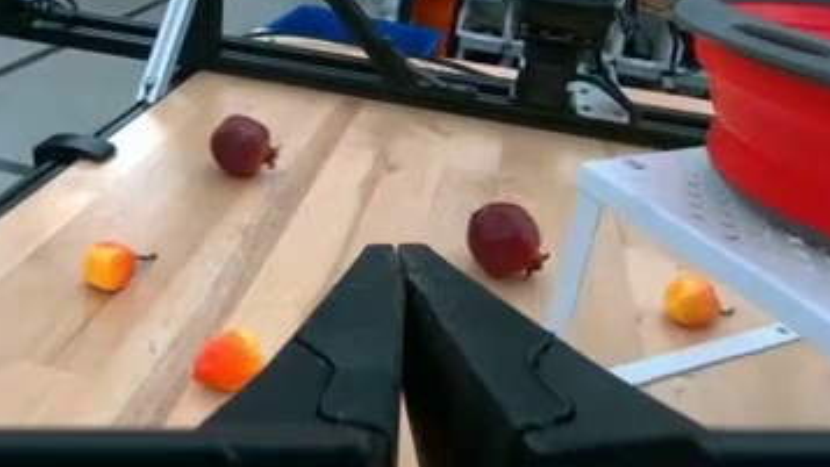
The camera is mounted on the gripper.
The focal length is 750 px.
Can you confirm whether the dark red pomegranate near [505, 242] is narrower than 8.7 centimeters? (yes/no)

Yes

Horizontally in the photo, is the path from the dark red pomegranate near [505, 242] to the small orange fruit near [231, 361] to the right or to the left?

Left

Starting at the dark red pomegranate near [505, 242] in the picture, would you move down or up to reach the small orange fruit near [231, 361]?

Down

